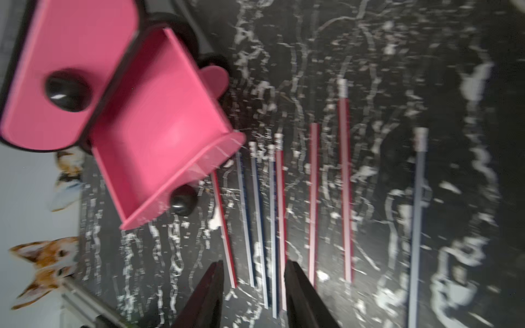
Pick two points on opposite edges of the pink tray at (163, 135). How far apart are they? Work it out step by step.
True size ≈ 18.8 cm
Edge pixels: (100, 169), (221, 68)
Size in the image = √((221 - 100)² + (169 - 68)²) = 158 px
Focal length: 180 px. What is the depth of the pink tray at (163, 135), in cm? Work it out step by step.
Depth = focal length × true size / size in the image = 180 × 18.8 / 158 = 21.4 cm
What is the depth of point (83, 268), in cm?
46.4
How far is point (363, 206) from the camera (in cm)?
17.9
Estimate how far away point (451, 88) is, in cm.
15.3
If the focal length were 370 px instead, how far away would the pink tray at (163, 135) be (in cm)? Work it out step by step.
Depth = focal length × true size / size in the image = 370 × 18.8 / 158 = 44.0 cm
